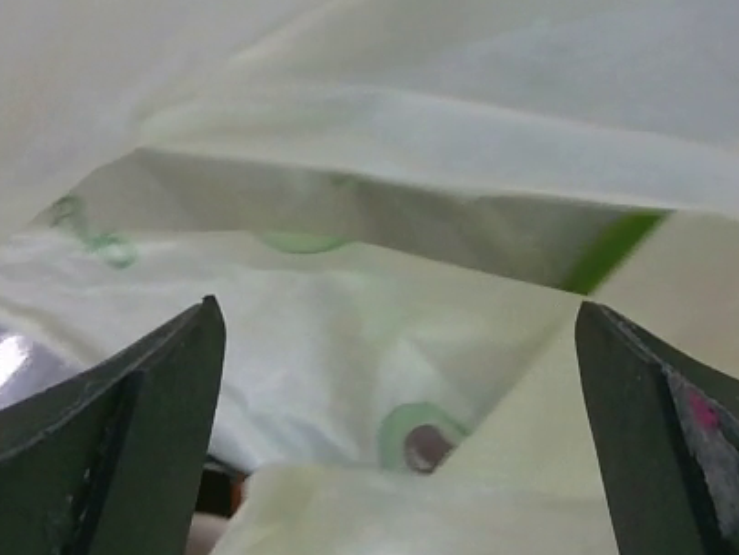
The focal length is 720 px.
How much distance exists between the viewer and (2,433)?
8.7 centimetres

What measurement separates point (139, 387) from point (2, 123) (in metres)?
0.231

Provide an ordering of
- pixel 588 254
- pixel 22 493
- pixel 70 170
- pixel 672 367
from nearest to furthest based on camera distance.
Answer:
pixel 22 493, pixel 672 367, pixel 588 254, pixel 70 170

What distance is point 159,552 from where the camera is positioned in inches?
4.58

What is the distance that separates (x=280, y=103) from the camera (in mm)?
259

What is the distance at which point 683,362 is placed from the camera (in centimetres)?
10.7

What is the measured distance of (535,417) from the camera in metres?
0.249

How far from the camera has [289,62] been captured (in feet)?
0.845

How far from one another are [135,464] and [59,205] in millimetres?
216

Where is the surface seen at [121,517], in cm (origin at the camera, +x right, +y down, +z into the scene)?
(-3.3, 3.2, 10.1)

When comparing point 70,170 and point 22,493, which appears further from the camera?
point 70,170

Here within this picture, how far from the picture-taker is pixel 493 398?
0.246m

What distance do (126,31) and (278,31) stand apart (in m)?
0.061

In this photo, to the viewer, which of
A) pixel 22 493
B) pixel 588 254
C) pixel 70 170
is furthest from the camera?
pixel 70 170

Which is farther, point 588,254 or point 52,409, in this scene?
point 588,254

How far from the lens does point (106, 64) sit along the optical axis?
0.909ft

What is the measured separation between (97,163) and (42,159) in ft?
0.084

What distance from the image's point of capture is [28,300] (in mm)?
306

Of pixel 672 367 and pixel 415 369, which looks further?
pixel 415 369

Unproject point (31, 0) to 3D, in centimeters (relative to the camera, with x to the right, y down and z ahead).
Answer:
(-12.9, -10.6, 27.1)

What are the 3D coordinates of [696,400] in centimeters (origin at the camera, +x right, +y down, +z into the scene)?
(4.3, 1.6, 9.2)

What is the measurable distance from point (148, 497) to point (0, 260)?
0.232 m

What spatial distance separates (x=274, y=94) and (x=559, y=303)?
12.6cm
